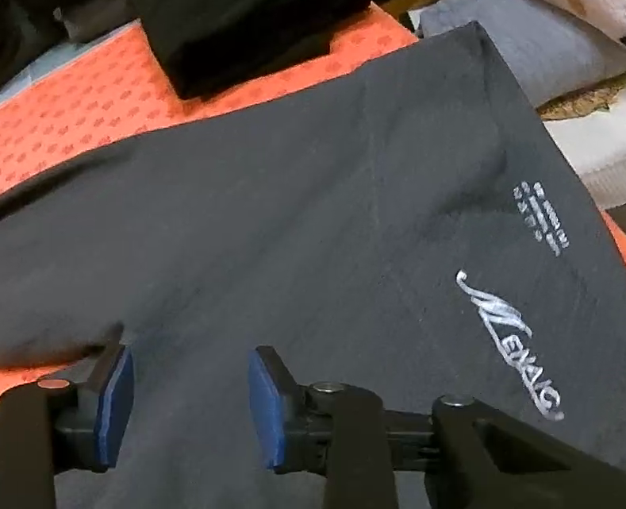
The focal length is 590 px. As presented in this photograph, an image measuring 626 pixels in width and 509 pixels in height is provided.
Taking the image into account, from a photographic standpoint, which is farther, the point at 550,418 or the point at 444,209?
the point at 444,209

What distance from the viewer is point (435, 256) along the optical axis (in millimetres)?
289

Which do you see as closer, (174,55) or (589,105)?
(174,55)

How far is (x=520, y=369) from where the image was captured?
0.253 m

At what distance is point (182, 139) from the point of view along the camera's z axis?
0.382 meters

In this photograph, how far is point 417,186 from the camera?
0.309m

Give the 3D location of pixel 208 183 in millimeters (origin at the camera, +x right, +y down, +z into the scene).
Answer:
(-62, -43, 347)

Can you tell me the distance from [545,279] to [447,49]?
0.546 ft

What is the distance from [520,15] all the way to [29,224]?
0.710m

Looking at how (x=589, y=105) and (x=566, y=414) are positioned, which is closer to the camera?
(x=566, y=414)

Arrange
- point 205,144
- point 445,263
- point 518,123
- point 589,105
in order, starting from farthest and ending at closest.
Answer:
point 589,105
point 205,144
point 518,123
point 445,263

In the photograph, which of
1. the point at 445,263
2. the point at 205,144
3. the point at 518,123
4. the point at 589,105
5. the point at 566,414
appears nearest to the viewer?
the point at 566,414

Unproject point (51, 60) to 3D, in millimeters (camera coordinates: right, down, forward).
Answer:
(-267, -202, 546)

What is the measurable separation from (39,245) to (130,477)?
176 mm

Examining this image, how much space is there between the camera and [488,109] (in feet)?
1.098

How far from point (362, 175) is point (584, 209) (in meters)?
0.125

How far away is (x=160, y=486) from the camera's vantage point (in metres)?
0.254

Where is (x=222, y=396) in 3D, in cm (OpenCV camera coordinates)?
(-4.1, 6.8, 27.3)

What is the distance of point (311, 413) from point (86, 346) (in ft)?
0.803

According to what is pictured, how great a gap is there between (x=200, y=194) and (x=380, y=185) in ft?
0.352

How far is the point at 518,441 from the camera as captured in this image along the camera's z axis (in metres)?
0.080

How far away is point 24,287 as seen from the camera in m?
0.336

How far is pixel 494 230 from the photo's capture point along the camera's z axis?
295mm
